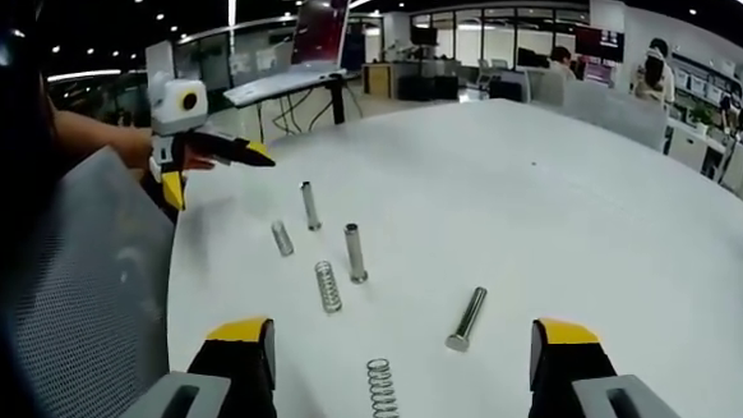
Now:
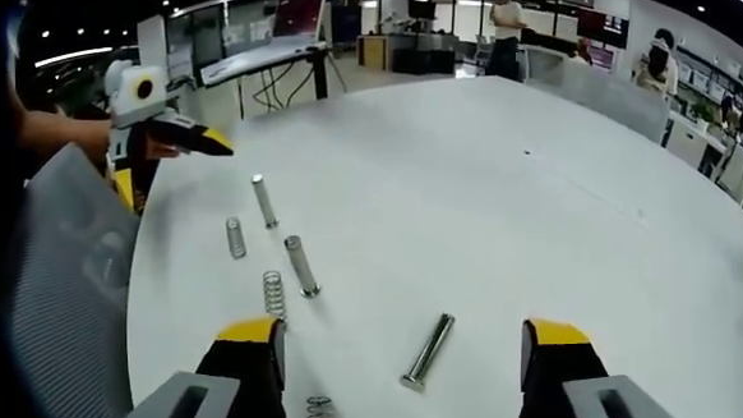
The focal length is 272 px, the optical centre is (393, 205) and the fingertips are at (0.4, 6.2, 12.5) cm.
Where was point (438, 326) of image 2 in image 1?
[473, 297]
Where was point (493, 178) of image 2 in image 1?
[507, 186]
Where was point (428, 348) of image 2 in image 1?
[467, 313]
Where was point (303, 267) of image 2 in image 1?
[356, 253]
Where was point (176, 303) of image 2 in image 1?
[223, 297]
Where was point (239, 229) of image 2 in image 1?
[284, 231]
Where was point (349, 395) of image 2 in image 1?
[399, 360]
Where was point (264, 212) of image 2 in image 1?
[310, 215]
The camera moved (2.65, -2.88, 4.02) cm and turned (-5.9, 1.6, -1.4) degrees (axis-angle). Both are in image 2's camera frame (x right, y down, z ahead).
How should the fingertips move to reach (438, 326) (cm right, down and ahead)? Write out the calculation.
Match in image 1: (473, 297)
Lens distortion: small
With the camera's turn undone = (473, 297) rotated by (5.9, -1.6, 1.4) degrees = (461, 268)
Shift in y = 268 - 326 = -58 px
Pixels from centre = 268 - 205 = 63 px
Depth = (focal length * move down - pixels from centre * move ahead) / shift = (272 * (-2.88) - 63 * 4.02) / (-58) = (-783.36 - 253.26) / (-58) = -1036.62 / (-58) = 17.9 cm
Right of the camera: about 3.2 cm
Down from the camera: about 8.7 cm
From the fingertips = (right, down, depth) - fingertips = (3.2, 8.7, 17.9) - (0.4, 6.2, 12.5) = (2.8, 2.5, 5.4) cm
Would the fingertips close on that exact spot? no
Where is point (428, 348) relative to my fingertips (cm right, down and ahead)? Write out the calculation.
Match in image 1: (467, 313)
Lens distortion: too large to triangulate
Depth: about 15.9 cm
Right of the camera: about 2.3 cm
Down from the camera: about 9.3 cm
From the fingertips = (right, down, depth) - fingertips = (2.3, 9.3, 15.9) - (0.4, 6.2, 12.5) = (1.9, 3.1, 3.4) cm
Would the fingertips close on that exact spot? no
